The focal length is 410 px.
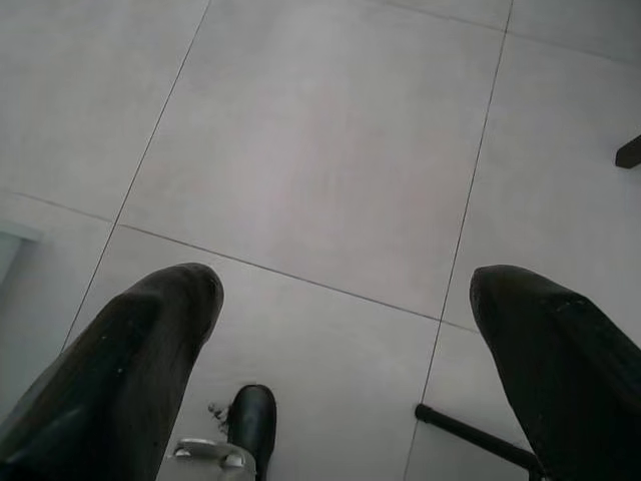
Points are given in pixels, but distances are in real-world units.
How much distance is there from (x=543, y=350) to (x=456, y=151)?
674 mm

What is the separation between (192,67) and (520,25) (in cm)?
63.1

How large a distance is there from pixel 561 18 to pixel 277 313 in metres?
0.797

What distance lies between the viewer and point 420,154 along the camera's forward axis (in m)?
0.693

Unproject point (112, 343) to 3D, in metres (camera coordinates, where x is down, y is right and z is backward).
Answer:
(0.016, -0.032, -0.062)

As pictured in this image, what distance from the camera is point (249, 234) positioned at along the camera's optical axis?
66.4cm

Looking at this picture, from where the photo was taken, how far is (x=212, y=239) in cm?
66.3

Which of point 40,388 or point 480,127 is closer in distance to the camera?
point 40,388

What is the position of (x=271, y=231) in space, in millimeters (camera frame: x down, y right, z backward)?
(-7, -79, -665)

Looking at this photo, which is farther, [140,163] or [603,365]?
[140,163]

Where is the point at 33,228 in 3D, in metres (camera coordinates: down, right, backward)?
(-0.012, -0.481, -0.677)

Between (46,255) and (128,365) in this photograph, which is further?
(46,255)

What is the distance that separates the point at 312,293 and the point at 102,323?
23.19 inches

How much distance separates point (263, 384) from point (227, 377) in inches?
2.27

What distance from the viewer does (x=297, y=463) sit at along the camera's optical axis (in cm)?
60.3

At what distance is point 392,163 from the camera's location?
0.689 meters

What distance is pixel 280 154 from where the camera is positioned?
2.262 feet

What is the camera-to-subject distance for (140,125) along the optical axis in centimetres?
70.4

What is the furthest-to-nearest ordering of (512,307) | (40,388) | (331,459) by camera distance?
(331,459) > (512,307) > (40,388)

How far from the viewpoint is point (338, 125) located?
702mm

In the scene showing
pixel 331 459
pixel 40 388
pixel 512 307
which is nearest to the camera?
pixel 40 388

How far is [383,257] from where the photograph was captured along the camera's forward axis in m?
0.660

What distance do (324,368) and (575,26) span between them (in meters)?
0.822
